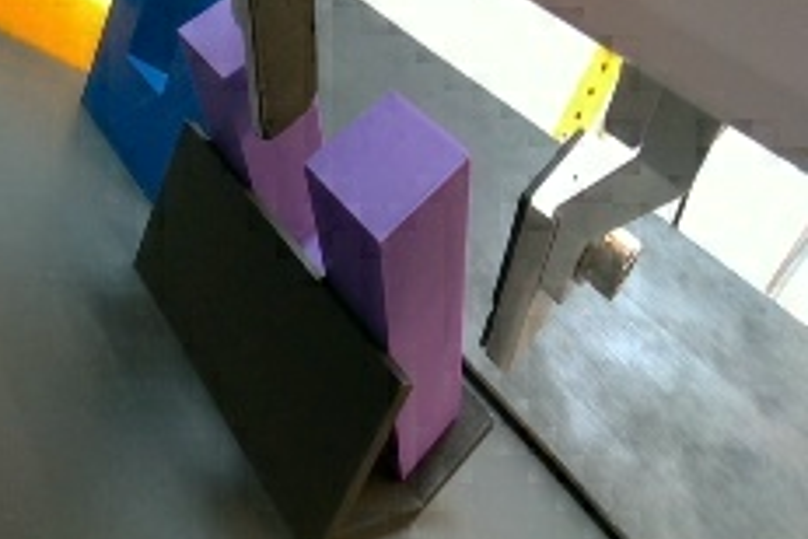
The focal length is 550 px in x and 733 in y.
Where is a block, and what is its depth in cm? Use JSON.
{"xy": [390, 194], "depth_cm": 13.1}
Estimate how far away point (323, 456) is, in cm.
15.6
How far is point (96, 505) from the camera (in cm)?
12.6
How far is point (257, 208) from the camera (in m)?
0.178
